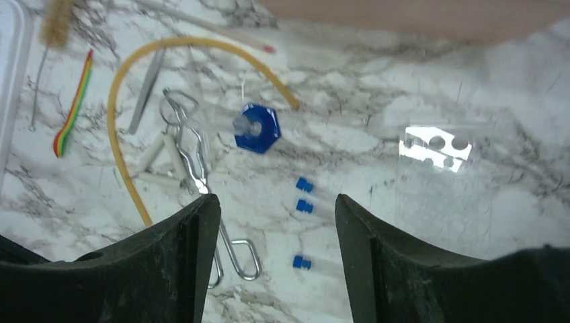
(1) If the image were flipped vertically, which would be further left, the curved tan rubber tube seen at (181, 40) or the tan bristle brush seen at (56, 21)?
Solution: the tan bristle brush
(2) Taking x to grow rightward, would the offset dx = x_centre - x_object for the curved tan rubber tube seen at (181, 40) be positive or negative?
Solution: positive
